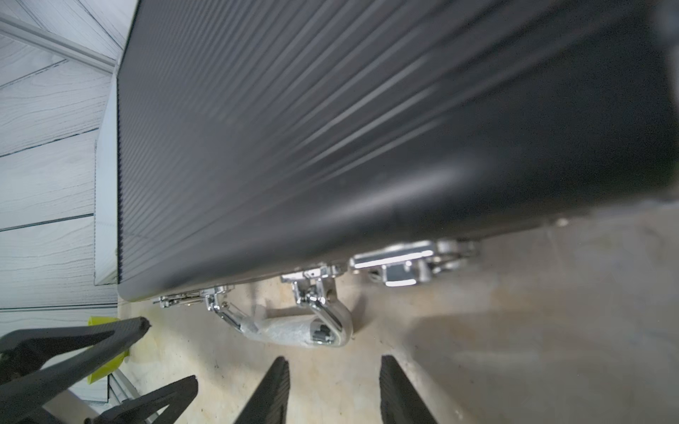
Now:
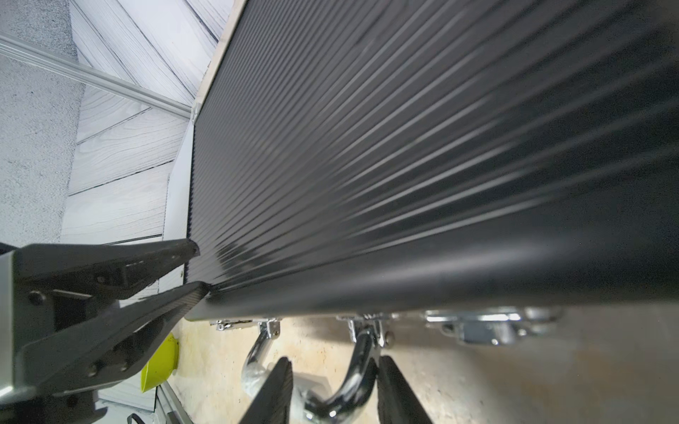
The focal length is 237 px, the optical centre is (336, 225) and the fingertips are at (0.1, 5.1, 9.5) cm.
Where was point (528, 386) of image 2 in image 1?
[454, 328]
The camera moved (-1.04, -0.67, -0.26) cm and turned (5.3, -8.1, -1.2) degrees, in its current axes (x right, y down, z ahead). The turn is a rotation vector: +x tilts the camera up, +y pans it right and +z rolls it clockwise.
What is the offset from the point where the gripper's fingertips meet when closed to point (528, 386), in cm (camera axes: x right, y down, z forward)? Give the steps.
Same point in image 1: (454, 328)
Lens distortion: small
Corrected for the turn = (454, 328) rotated by (-5.3, 8.1, 1.2) degrees = (504, 369)
Shift in x = 504 - 528 = -24 px
Pixels from centre = 504 - 336 = 168 px
Depth = (focal length × move right - pixels from centre × move ahead) / shift = (237 × (-1.04) - 168 × (-0.26)) / (-24) = (-246.48 - (-43.68)) / (-24) = -202.8 / (-24) = 8.5 cm
Right of the camera ≈ 7.0 cm
Down from the camera ≈ 5.4 cm
From the fingertips = (right, down, depth) - fingertips = (7.0, 5.4, 8.5) - (0.1, 5.1, 9.5) = (6.9, 0.3, -1.0) cm
Would closing now pinch that exact spot? no
